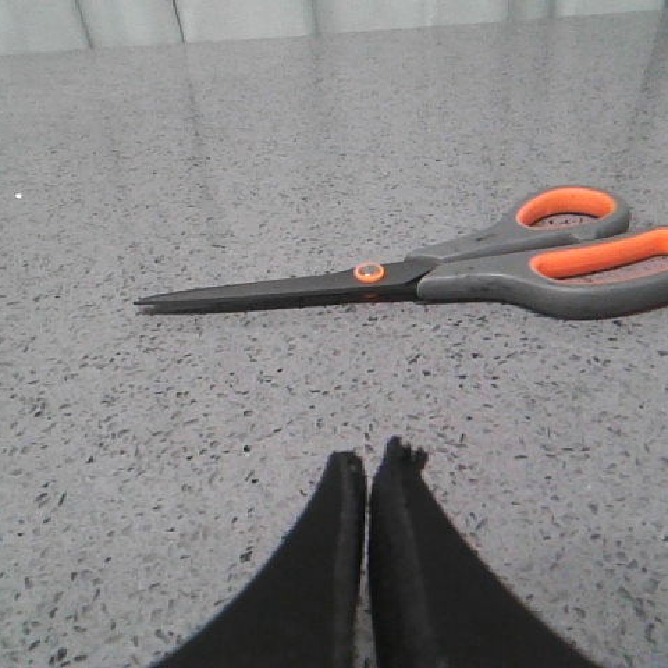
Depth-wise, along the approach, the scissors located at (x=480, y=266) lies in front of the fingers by 13.0 cm.
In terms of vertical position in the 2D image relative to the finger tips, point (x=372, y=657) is further down.
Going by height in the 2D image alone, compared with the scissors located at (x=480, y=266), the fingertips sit lower.
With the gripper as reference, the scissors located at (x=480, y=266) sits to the right.
